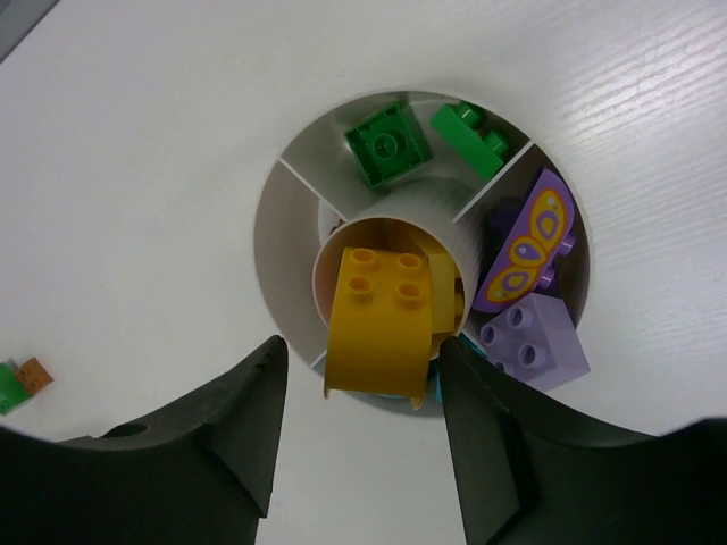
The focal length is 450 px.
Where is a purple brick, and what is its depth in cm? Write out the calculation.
Location: (532, 338)
Edge pixels: (513, 305), (552, 389)
Apparent span = sqrt((552 - 513)^2 + (389 - 305)^2) = 93 px
True span ≈ 3.4 cm
Depth = focal length * true span / apparent span = 450 * 3.4 / 93 = 16.5 cm
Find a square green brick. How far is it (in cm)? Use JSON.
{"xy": [387, 142], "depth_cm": 19.7}
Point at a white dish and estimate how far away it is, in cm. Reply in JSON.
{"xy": [289, 228], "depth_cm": 23.2}
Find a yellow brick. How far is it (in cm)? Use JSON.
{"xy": [381, 311], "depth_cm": 13.6}
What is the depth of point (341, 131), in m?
0.196
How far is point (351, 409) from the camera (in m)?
0.344
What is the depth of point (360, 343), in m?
0.133
